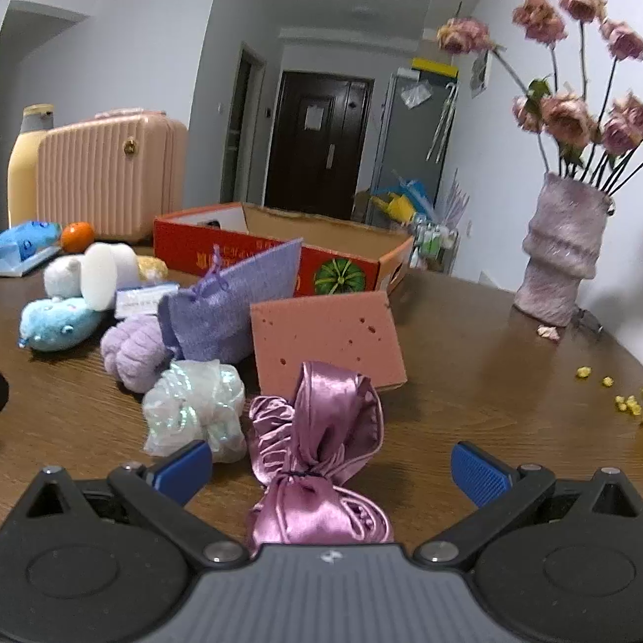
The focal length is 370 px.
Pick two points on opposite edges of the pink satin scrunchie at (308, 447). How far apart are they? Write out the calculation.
Physical span ≈ 6.9 cm
Edge pixels: (251, 459), (378, 450)
Apparent span = sqrt((378 - 251)^2 + (459 - 450)^2) = 127 px
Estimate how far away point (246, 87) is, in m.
3.239
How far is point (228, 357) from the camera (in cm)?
25.7
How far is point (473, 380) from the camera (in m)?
0.337
